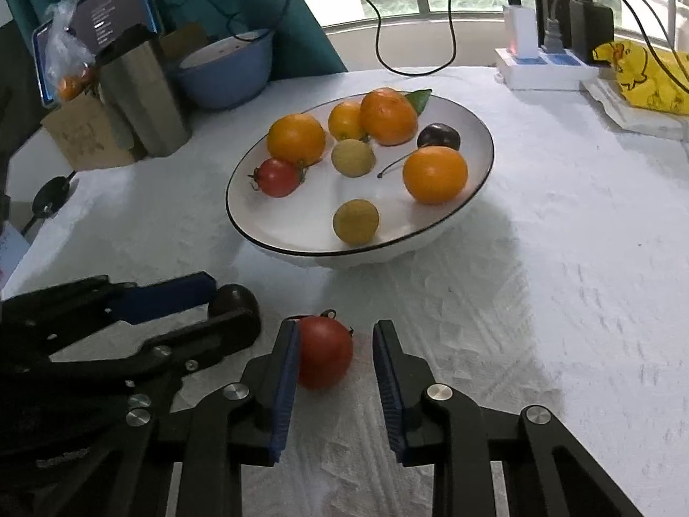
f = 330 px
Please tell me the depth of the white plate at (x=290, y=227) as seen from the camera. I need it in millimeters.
209 millimetres
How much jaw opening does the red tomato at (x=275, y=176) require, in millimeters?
32 millimetres
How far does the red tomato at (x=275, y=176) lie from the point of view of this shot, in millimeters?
220 millimetres
